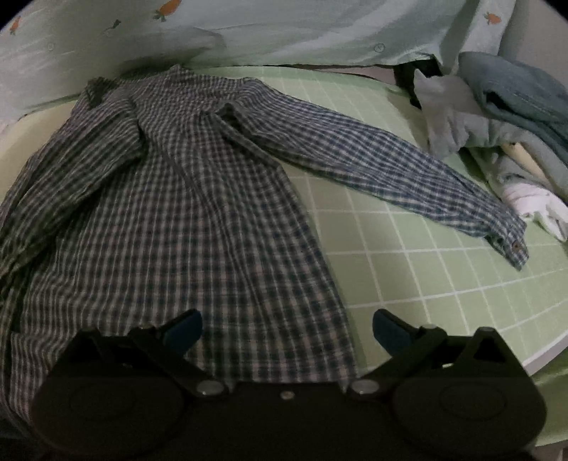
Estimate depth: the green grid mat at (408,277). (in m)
0.203 m
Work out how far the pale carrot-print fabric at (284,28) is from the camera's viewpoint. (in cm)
39.9 cm
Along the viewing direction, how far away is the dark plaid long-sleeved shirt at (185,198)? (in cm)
22.7 cm
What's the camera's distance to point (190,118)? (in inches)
11.7 in
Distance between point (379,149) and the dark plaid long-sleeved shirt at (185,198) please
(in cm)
22.3 cm
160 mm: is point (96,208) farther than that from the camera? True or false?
true
